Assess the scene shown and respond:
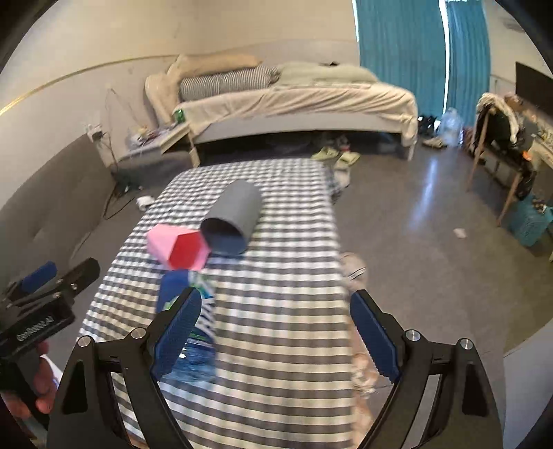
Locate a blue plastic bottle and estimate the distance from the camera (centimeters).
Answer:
[201, 360], 17.6 centimeters

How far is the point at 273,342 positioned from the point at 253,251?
13.7 centimetres

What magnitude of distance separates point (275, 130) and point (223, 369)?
1593mm

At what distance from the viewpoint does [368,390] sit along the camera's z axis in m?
0.289

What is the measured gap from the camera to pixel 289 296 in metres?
0.245

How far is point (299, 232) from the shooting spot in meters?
0.321

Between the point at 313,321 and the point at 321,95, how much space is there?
1548mm

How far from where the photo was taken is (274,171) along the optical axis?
0.478 metres

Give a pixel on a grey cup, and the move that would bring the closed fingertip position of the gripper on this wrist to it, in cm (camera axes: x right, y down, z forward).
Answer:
[232,216], offset (-5.6, -5.7, 13.9)

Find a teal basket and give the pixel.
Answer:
[529, 221]

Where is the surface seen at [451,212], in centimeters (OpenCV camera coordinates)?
(111.0, -12.4, 101.0)

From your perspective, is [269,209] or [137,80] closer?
[269,209]

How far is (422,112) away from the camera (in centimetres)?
236.0

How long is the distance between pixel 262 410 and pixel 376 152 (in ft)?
6.422

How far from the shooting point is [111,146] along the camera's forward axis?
0.988 metres

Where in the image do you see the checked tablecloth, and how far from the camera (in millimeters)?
(277, 311), 233 millimeters

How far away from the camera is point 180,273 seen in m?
0.207

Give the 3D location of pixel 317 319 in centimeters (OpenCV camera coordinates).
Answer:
(4.6, 9.7, 21.9)

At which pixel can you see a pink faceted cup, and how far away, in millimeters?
(176, 247), 250 millimeters

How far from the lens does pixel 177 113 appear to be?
1325mm

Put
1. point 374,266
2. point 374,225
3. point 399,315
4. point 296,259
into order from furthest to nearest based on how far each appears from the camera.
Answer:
point 374,225 → point 374,266 → point 399,315 → point 296,259

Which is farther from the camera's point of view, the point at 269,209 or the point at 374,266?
the point at 374,266
